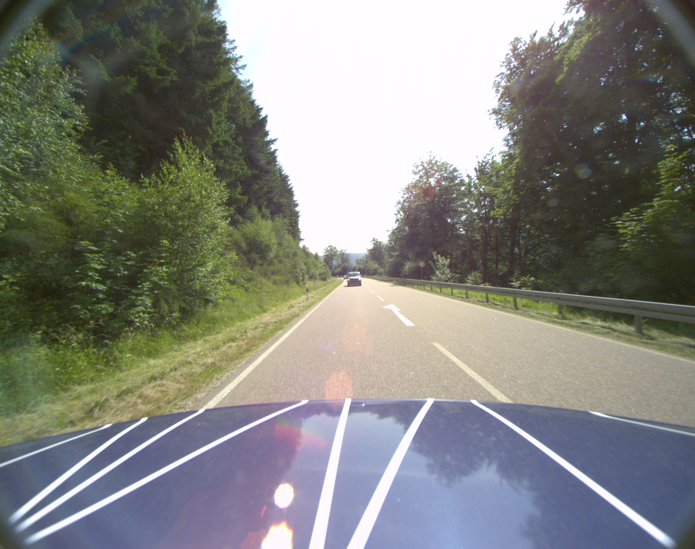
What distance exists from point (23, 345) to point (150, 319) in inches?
84.1

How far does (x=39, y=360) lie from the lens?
14.0ft

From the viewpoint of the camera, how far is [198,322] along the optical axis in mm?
8351

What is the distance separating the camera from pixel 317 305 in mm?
13771

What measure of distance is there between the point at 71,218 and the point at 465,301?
14912mm

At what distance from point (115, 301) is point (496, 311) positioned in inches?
488

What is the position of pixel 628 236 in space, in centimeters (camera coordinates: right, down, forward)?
(801, -117, 697)

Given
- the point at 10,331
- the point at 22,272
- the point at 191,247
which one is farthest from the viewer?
the point at 191,247

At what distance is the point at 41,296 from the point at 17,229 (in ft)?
5.05

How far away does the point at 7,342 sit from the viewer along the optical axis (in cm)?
418

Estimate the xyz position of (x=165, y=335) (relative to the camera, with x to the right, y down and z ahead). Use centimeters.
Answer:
(-516, 164, 687)

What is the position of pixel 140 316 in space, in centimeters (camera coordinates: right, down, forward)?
(-504, 95, 592)

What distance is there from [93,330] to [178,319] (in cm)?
178

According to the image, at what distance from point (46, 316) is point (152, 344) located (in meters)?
1.90

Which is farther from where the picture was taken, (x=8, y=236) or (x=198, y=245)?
(x=198, y=245)

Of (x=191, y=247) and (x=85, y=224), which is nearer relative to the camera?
(x=85, y=224)

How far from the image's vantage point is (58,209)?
696 centimetres

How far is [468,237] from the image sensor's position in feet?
162

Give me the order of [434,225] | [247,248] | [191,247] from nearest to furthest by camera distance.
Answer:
[191,247] → [247,248] → [434,225]

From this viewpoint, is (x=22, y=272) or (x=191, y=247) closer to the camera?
(x=22, y=272)

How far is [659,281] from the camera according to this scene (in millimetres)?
7461

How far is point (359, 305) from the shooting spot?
12687 mm

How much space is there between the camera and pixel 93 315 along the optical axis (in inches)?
197
